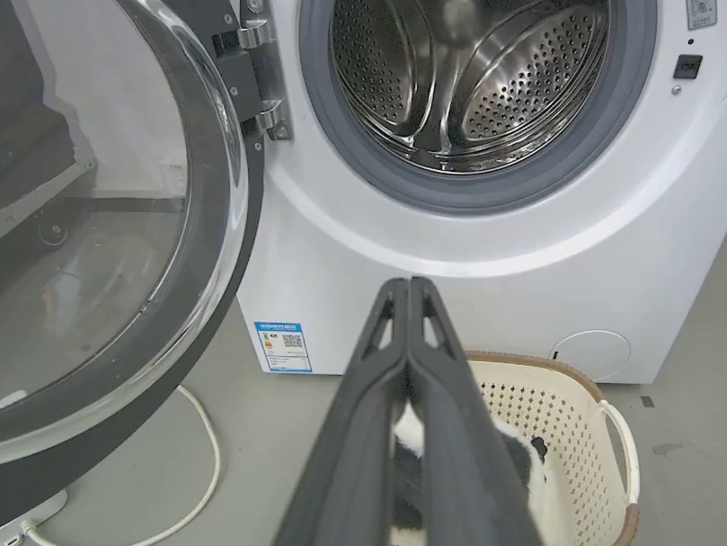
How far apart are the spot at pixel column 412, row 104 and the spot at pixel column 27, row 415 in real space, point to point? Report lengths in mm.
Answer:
Roughly 715 millimeters.
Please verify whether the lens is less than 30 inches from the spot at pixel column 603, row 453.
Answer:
Yes.
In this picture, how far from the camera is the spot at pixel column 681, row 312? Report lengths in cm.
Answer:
The depth is 52.5 centimeters.
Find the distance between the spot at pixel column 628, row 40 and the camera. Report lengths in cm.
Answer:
Somewhere near 37.1 centimeters.
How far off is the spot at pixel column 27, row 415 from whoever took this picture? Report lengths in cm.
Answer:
Close to 28.0 centimeters.
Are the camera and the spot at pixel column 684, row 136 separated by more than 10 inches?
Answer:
Yes.
